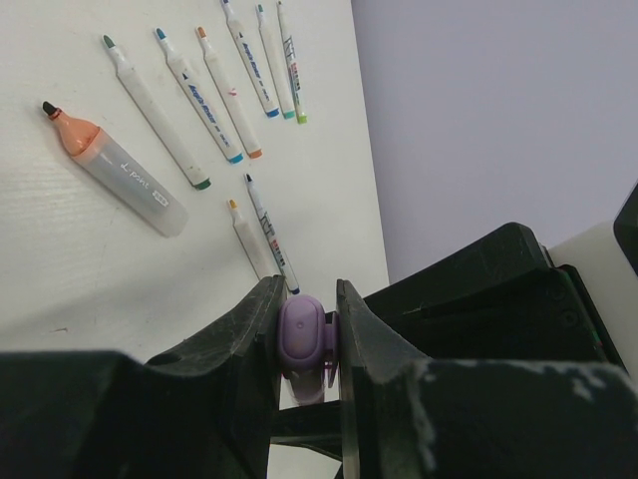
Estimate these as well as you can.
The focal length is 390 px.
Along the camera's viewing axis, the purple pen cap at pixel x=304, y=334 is 0.12 metres out.
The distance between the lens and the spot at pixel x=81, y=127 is 0.20 metres.
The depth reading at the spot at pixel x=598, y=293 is 0.14 metres.
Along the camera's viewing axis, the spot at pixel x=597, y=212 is 0.62 metres out.
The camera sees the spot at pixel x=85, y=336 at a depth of 0.21 metres.
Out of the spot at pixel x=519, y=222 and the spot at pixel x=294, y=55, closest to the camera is the spot at pixel x=294, y=55.
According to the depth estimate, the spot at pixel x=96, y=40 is 0.22 metres from the camera.
